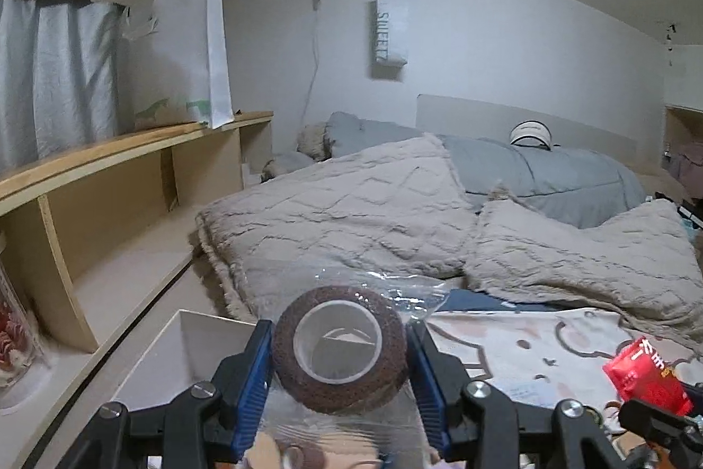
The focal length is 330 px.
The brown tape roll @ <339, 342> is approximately 0.044m in width.
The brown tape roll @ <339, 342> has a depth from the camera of 0.104m.
